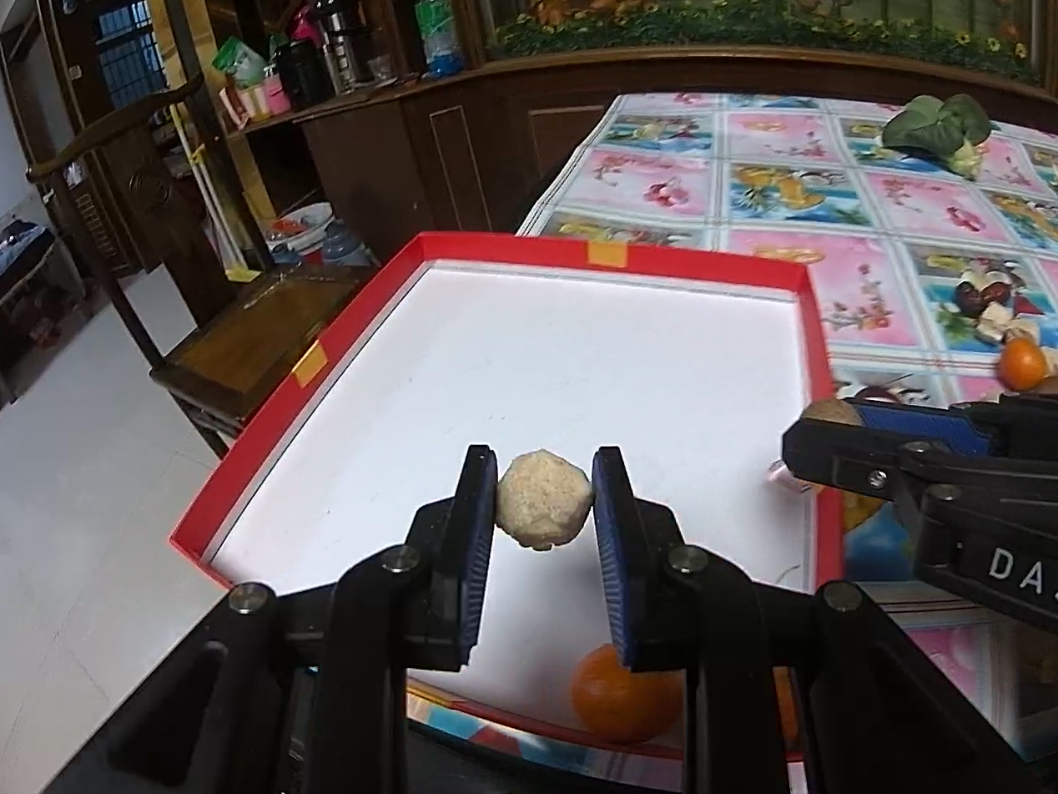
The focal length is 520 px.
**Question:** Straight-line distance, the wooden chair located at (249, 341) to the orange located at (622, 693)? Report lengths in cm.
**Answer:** 94.9cm

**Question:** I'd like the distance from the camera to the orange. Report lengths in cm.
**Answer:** 11.9cm

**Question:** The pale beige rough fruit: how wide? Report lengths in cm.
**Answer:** 2.3cm

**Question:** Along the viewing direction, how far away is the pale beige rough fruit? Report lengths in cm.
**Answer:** 11.6cm

